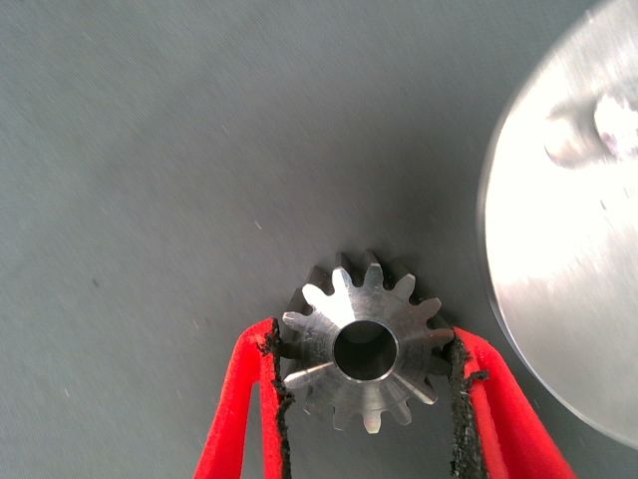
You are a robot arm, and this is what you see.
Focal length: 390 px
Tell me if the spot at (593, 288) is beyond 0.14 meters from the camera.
no
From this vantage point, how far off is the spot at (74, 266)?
It's about 0.119 meters away.
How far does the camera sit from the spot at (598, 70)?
Its depth is about 0.096 meters.
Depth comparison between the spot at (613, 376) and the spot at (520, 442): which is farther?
That would be the spot at (613, 376).
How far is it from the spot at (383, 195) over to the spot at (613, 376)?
Around 0.083 meters, point to point.
